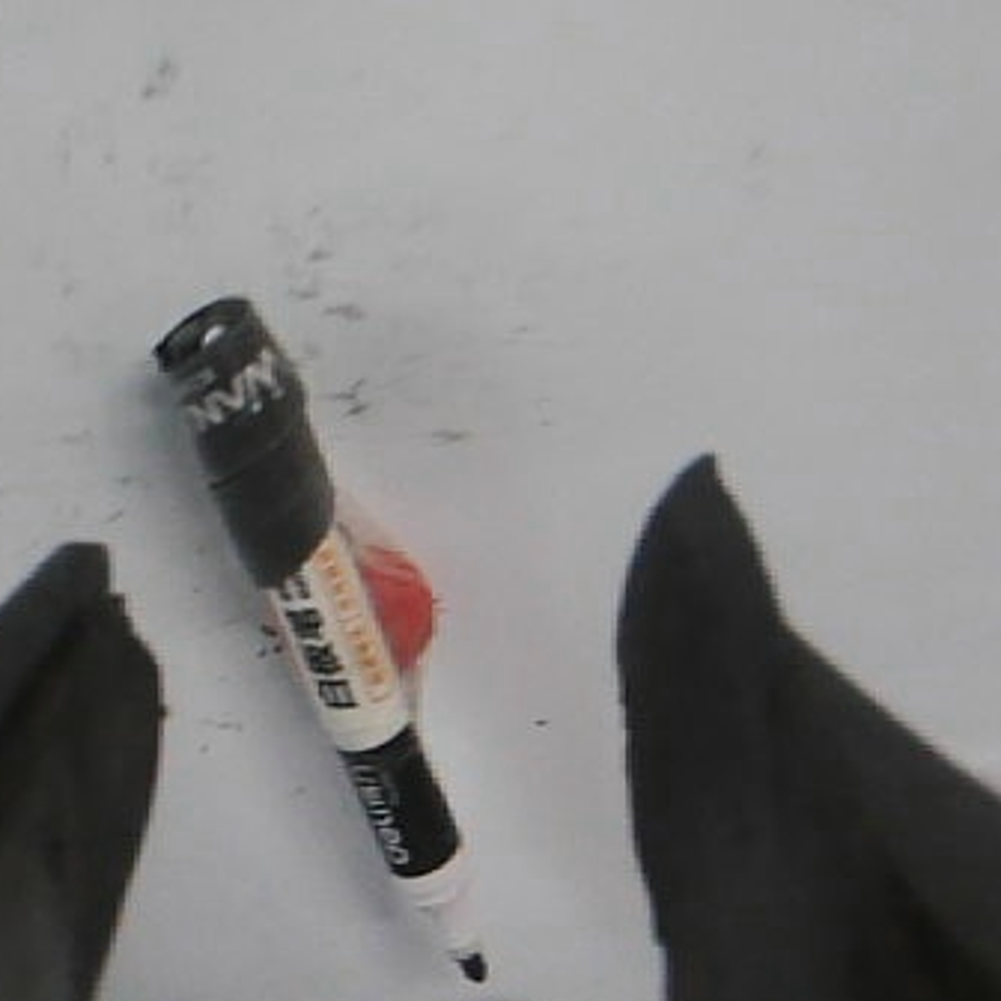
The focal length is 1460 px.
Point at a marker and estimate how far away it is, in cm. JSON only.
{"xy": [242, 394], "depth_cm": 22.7}
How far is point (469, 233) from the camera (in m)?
0.25
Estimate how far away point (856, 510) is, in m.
0.26
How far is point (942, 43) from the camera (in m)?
0.23
